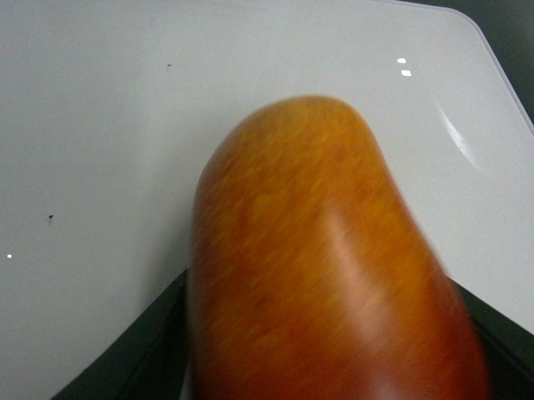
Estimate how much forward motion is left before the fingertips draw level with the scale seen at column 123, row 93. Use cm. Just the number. 7.1
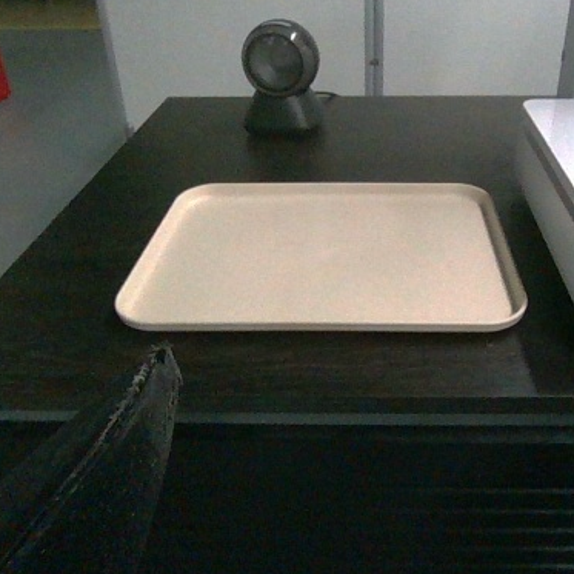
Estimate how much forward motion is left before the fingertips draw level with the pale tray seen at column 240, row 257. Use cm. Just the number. 36.2
